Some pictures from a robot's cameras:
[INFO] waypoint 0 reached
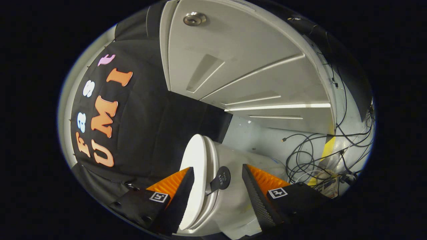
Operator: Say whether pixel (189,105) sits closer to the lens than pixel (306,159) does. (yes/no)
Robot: No
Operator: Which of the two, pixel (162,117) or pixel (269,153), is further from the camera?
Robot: Pixel (162,117)
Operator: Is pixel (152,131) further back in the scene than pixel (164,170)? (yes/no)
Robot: No
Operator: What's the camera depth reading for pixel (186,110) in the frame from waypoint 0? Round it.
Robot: 40 inches
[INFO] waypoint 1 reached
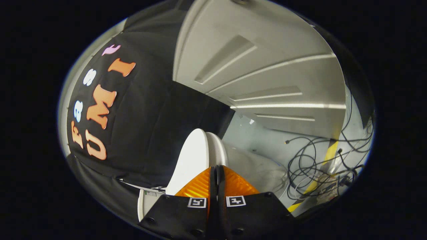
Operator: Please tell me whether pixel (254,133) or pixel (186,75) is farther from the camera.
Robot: Pixel (254,133)
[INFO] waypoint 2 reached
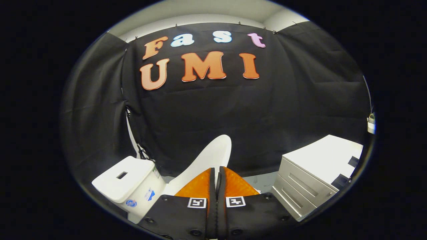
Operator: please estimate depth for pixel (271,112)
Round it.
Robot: 38 inches
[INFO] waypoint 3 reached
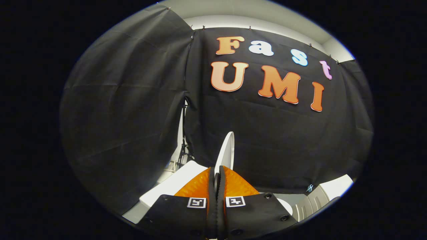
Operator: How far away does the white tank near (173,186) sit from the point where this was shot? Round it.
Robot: 11 inches
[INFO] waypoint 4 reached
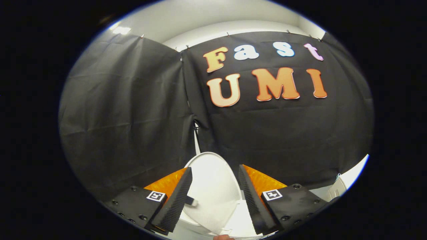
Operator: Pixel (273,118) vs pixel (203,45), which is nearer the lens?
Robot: Pixel (273,118)
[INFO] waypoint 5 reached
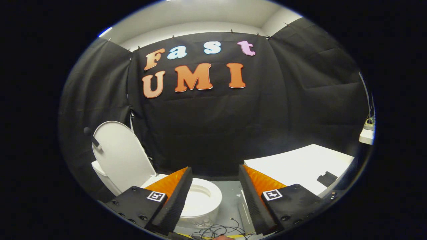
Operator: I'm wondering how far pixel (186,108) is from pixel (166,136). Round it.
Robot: 17 inches
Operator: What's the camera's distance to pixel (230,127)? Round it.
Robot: 42 inches
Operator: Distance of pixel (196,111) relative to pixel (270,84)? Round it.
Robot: 33 inches
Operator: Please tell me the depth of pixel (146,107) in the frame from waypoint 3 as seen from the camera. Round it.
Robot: 25 inches
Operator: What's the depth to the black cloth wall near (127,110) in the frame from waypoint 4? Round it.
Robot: 22 inches
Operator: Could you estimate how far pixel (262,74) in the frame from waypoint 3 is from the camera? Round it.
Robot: 32 inches
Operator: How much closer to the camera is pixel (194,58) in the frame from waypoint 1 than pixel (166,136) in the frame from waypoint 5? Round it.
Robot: 38 inches
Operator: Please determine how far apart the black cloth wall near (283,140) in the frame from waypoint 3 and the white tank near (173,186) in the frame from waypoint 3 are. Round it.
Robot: 37 inches
